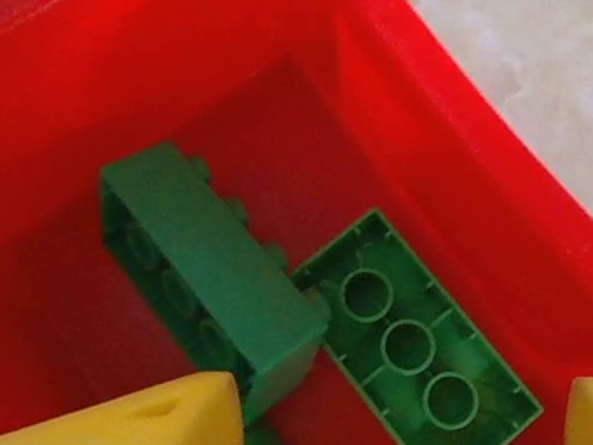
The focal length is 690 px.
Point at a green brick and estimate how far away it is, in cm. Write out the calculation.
Location: (431, 376)
Endpoints: (361, 393), (461, 311)
Size in pixels = √((461 - 361)² + (393 - 311)²) = 129 px
True size ≈ 3.1 cm
Distance from the camera = focal length · true size / size in pixels = 690 · 3.1 / 129 = 16.6 cm
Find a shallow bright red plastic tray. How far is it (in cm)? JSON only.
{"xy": [229, 23], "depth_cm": 17.0}
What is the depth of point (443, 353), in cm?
16.8
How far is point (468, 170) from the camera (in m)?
0.131
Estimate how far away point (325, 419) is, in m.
0.180
